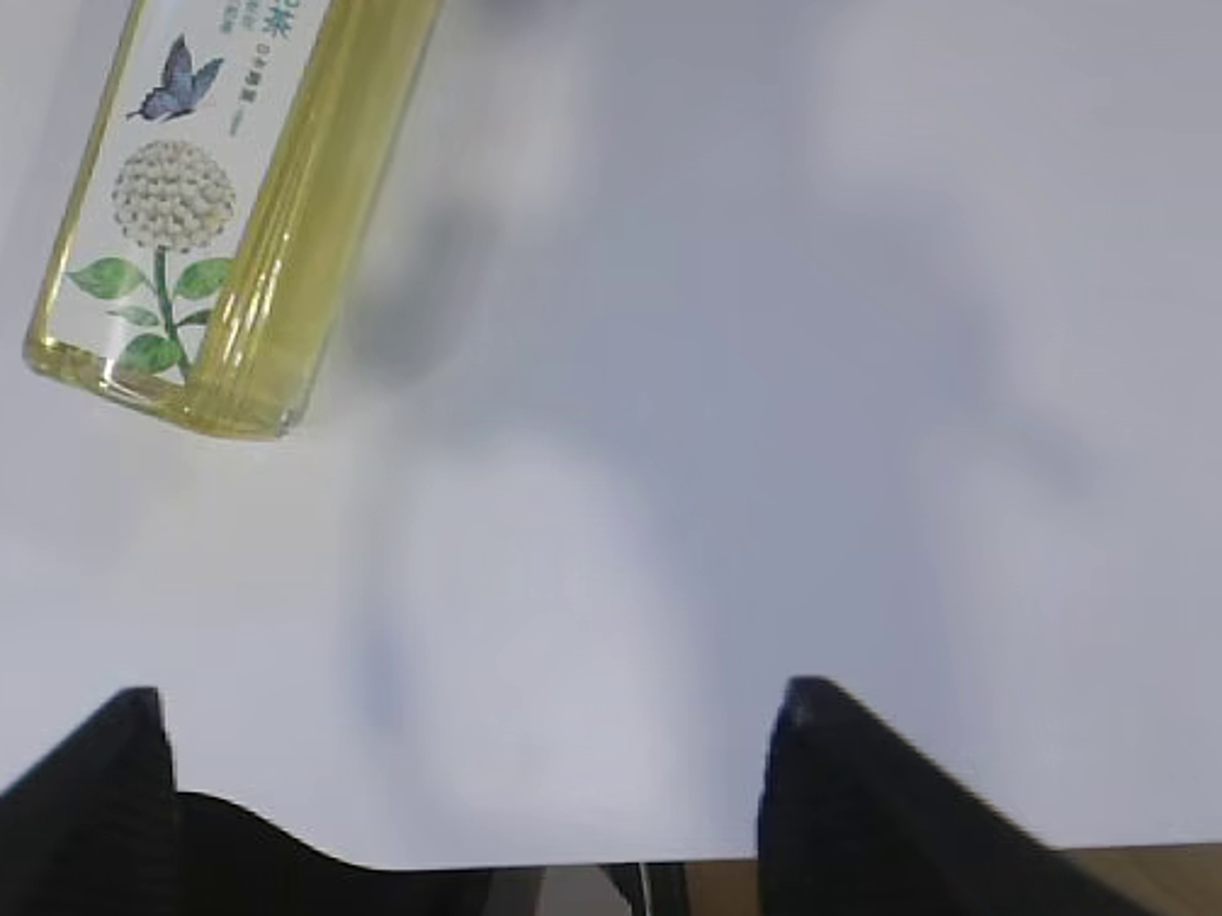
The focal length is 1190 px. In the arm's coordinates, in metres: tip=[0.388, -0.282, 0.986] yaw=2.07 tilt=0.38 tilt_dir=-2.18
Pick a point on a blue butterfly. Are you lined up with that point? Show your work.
Blue butterfly: at (185, 86)
Where the gripper would land: (579, 500)
Gap right in the picture ~ -0.086 m
Gap up in the picture ~ 0.098 m
Picture right, in the arm's axes = (cos(yaw), sin(yaw)) = (cos(2.07), sin(2.07)) = (-0.479, 0.878)
Picture up, in the arm's axes = (-sin(yaw), cos(yaw)) = (-0.878, -0.479)
Move = gap right * picture right + gap up * picture up = -0.086 * (-0.479, 0.878) + 0.098 * (-0.878, -0.479) = (-0.045, -0.122) m
Goal = tip + move = (0.388, -0.282) + (-0.045, -0.122) = (0.343, -0.404) m
Length of the move = sqrt((-0.045)**2 + (-0.122)**2) = 0.130 m
Lined up (within 0.02 m)? 0.130 >= 0.02, so no
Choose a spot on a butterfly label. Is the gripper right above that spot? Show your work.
Butterfly label: at (234, 8)
Where the gripper would land: (579, 500)
Gap right in the picture ~ -0.074 m
Gap up in the picture ~ 0.115 m
Picture right, in the arm's axes = (cos(yaw), sin(yaw)) = (cos(2.07), sin(2.07)) = (-0.479, 0.878)
Picture up, in the arm's axes = (-sin(yaw), cos(yaw)) = (-0.878, -0.479)
Move = gap right * picture right + gap up * picture up = -0.074 * (-0.479, 0.878) + 0.115 * (-0.878, -0.479) = (-0.066, -0.120) m
Goal = tip + move = (0.388, -0.282) + (-0.066, -0.120) = (0.322, -0.402) m
Length of the move = sqrt((-0.066)**2 + (-0.120)**2) = 0.137 m
Lined up (within 0.02 m)? 0.137 >= 0.02, so no
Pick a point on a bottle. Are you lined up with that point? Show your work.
Bottle: at (270, 44)
Where the gripper would land: (579, 500)
Gap right in the picture ~ -0.066 m
Gap up in the picture ~ 0.107 m
Picture right, in the arm's axes = (cos(yaw), sin(yaw)) = (cos(2.07), sin(2.07)) = (-0.479, 0.878)
Picture up, in the arm's axes = (-sin(yaw), cos(yaw)) = (-0.878, -0.479)
Move = gap right * picture right + gap up * picture up = -0.066 * (-0.479, 0.878) + 0.107 * (-0.878, -0.479) = (-0.062, -0.109) m
Goal = tip + move = (0.388, -0.282) + (-0.062, -0.109) = (0.326, -0.391) m
Length of the move = sqrt((-0.062)**2 + (-0.109)**2) = 0.125 m
Lined up (within 0.02 m)? 0.125 >= 0.02, so no
